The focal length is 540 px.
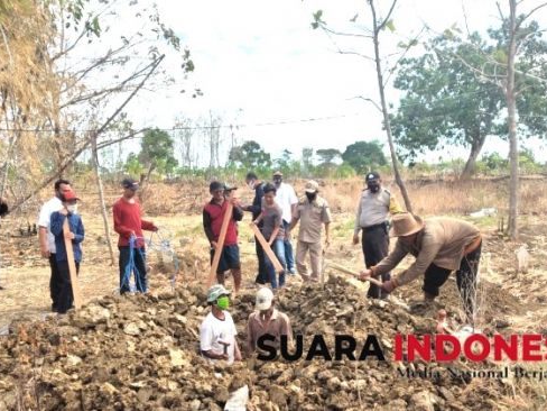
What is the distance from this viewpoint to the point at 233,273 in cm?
660

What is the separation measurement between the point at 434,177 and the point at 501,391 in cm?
1839

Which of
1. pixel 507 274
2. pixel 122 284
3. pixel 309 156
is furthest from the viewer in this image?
pixel 309 156

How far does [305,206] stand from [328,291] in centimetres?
174

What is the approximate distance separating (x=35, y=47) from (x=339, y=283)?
773 centimetres

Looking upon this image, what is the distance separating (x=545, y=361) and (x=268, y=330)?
1994 millimetres

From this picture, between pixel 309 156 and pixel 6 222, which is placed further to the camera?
pixel 309 156

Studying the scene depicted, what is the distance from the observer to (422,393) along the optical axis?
343 centimetres

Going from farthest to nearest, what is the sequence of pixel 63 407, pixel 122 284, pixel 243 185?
pixel 243 185
pixel 122 284
pixel 63 407

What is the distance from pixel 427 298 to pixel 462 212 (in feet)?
37.2

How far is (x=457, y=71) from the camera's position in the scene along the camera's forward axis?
66.4 ft

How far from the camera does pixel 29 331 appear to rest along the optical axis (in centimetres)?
475

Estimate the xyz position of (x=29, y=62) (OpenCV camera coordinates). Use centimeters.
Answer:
(-431, -253, 973)

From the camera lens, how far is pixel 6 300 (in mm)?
7333

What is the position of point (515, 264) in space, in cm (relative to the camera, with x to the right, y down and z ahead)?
(379, 92, 840)

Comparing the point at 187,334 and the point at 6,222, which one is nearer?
the point at 187,334

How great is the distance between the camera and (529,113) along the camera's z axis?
19847mm

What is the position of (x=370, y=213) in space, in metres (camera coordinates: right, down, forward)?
(1.10, 0.10, 6.10)

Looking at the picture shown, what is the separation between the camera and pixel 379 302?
16.1ft

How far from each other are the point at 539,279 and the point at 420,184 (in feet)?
42.0

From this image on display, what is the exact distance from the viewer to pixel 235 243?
650cm

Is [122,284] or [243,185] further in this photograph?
[243,185]

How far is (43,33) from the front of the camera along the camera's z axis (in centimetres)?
1024
